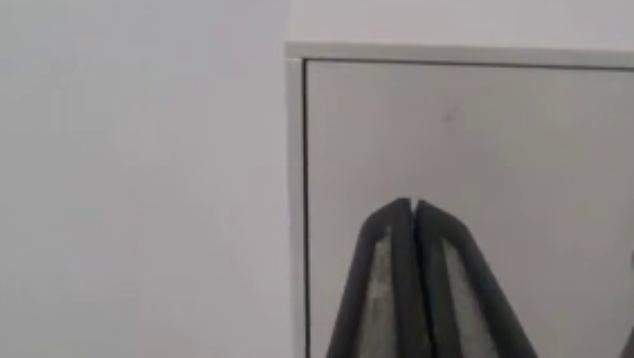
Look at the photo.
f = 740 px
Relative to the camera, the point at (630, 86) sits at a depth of 380 millimeters.
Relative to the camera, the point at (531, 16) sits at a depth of 395 millimeters.
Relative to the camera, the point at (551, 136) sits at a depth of 398 millimeters.
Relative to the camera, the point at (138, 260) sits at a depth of 803 millimeters.
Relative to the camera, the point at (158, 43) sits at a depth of 658 millimeters.
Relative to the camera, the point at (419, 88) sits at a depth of 381 millimeters.
